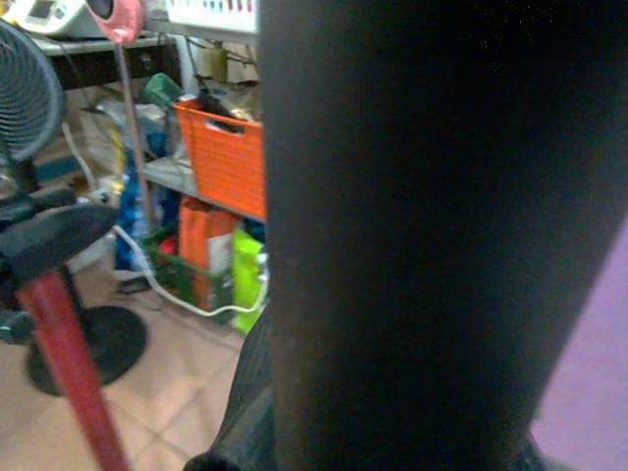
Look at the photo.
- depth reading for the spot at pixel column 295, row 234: 6.5 cm
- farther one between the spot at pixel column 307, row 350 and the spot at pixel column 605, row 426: The spot at pixel column 605, row 426
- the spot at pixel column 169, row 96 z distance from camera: 96.2 cm
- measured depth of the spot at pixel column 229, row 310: 106.5 cm
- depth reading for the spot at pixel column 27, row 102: 71.8 cm
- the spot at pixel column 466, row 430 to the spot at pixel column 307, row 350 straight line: 3.4 cm
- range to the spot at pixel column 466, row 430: 7.4 cm
